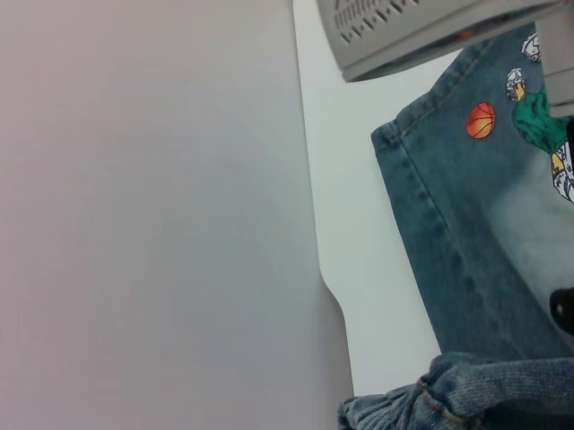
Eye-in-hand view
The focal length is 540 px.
How far does the camera sit from the spot at column 218, row 339? 0.390 m
What's the depth to the spot at column 161, row 142? 0.369 m
Give an estimate of the distance between the spot at column 290, row 332 and the spot at column 192, row 27. 0.244 m
What's the z-distance of the spot at column 282, row 34 from the camera? 0.473 m
Guess how far the spot at column 192, row 27 is from the lens. 0.406 m
